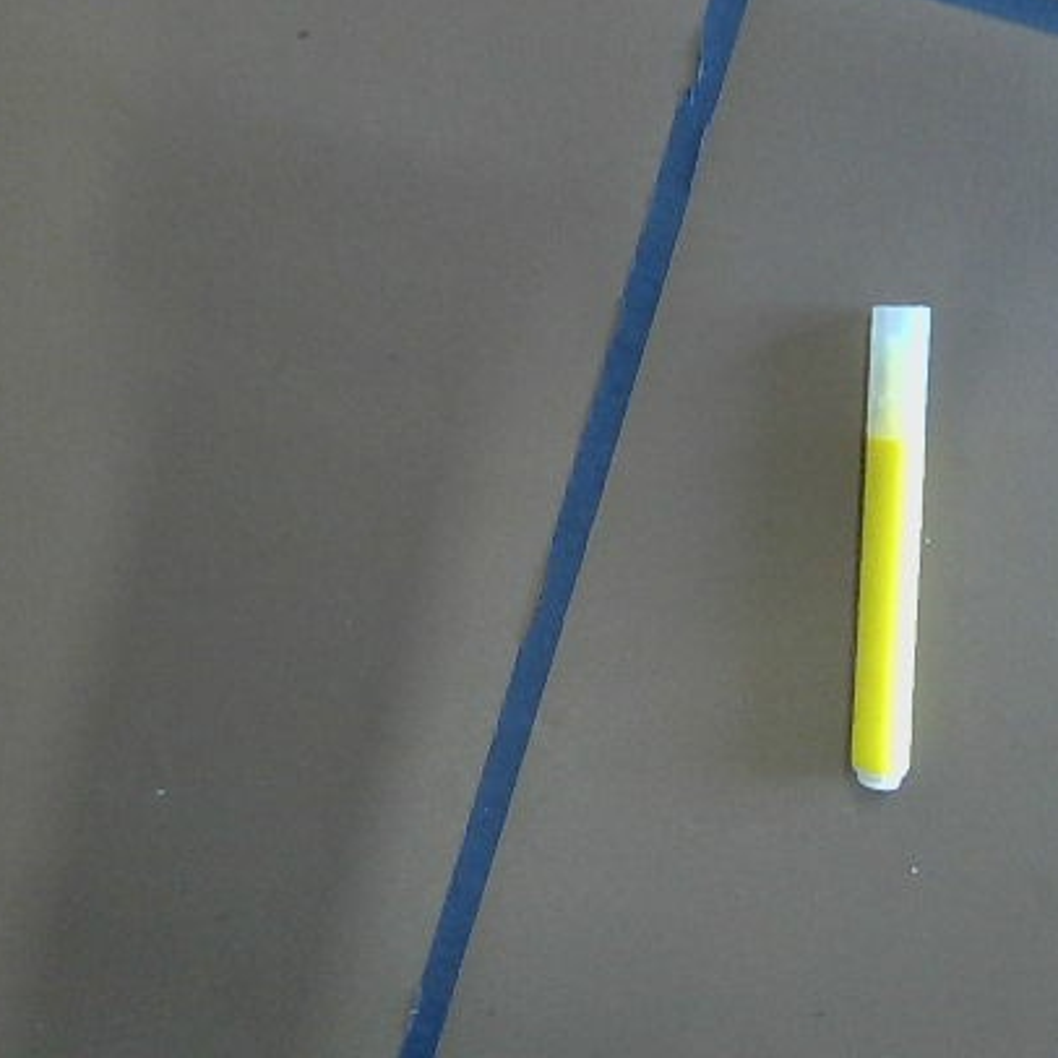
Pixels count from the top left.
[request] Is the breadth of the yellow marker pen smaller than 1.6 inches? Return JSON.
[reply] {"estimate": true}
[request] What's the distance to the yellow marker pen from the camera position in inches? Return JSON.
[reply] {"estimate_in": 13.1}
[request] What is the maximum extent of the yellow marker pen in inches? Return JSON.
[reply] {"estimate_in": 5.3}
